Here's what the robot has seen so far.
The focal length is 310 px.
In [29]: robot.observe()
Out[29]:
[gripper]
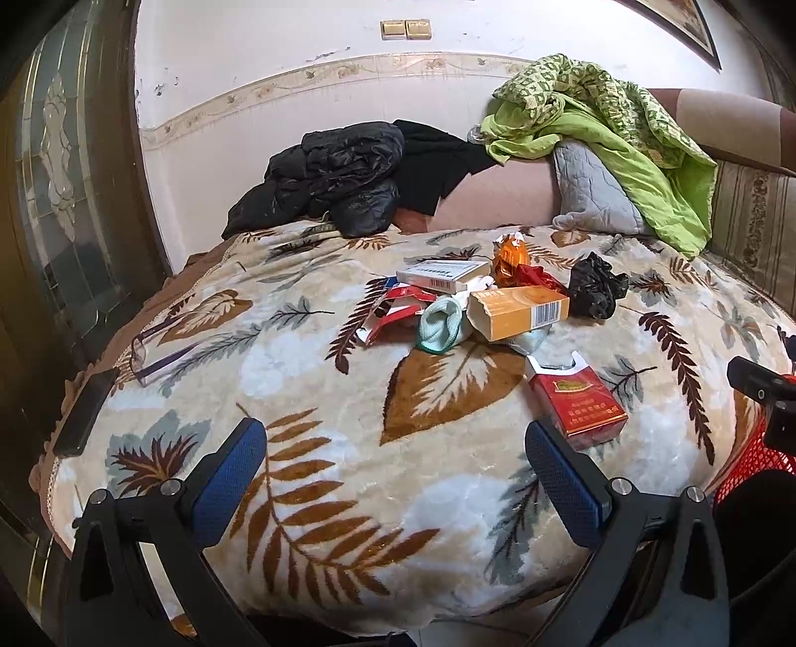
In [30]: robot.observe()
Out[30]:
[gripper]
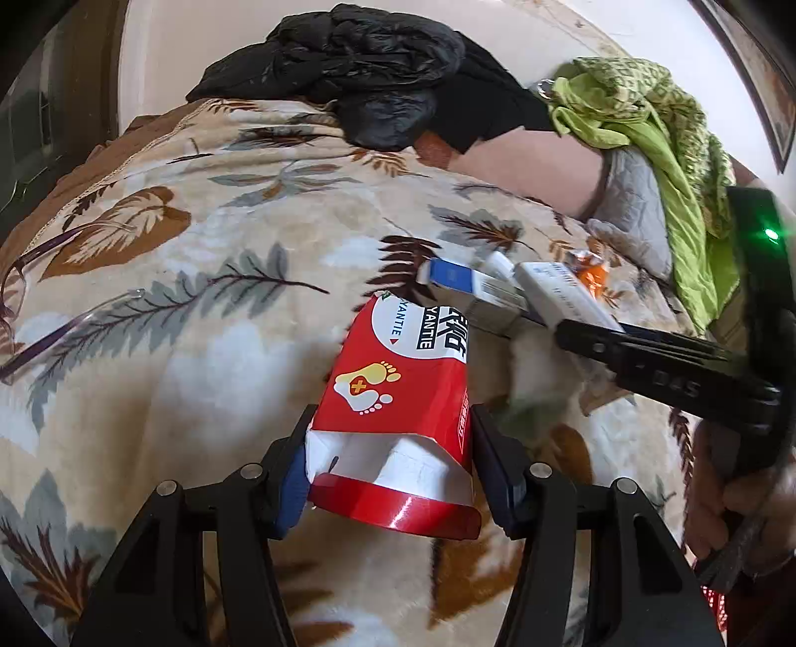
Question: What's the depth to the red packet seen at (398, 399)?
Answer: I'd estimate 10 cm.

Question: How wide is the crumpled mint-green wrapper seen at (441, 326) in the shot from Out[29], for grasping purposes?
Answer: I'd put it at 5 cm.

